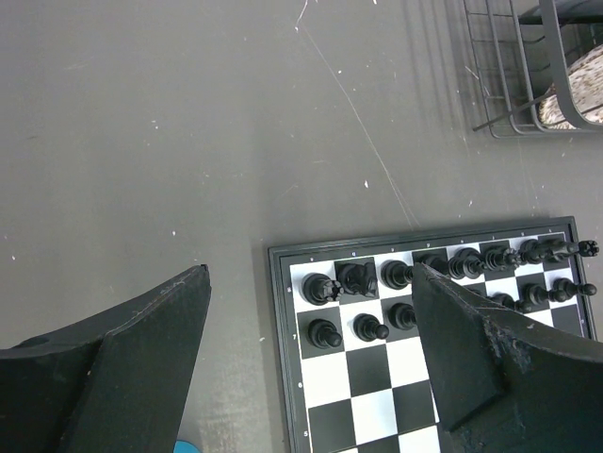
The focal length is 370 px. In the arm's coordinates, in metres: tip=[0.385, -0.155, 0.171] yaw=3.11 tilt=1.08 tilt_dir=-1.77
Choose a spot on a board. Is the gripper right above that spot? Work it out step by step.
Board: pixel (359, 396)
Spot straight below the gripper: (253, 285)
Offset right in the picture ≈ 0.082 m
Offset up in the picture ≈ -0.084 m
Picture right, in the arm's axes = (cos(yaw), sin(yaw)) = (cos(3.11), sin(3.11)) = (-1.000, 0.032)
Picture up, in the arm's axes = (-sin(yaw), cos(yaw)) = (-0.032, -1.000)
Move = offset right × picture right + offset up × picture up = 0.082 × (-1.000, 0.032) + (-0.084) × (-0.032, -1.000) = (-0.079, 0.087) m
Target = tip + move = (0.385, -0.155) + (-0.079, 0.087) = (0.306, -0.068) m
Distance to move = √((-0.079)² + 0.087²) = 0.118 m
Lined up (within 0.02 m)? 0.118 ≥ 0.02, so no
